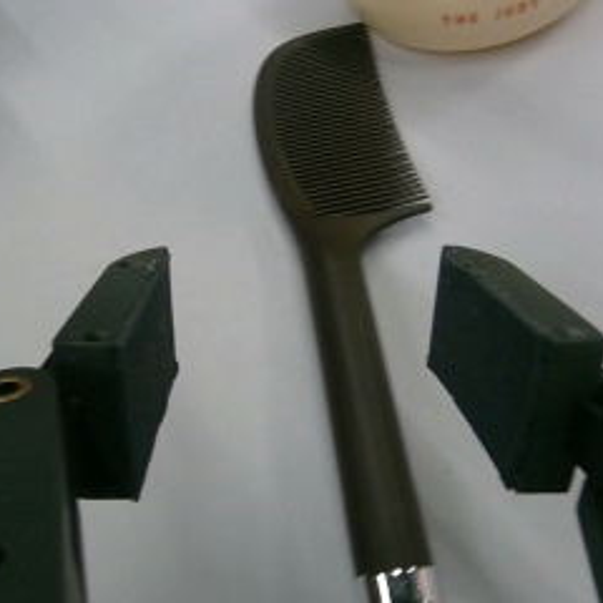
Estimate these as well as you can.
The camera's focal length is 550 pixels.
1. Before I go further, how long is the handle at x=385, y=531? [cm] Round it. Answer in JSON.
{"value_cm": 9}
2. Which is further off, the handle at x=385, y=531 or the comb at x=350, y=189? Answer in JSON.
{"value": "comb"}
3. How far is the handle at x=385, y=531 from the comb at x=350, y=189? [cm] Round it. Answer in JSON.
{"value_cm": 11}
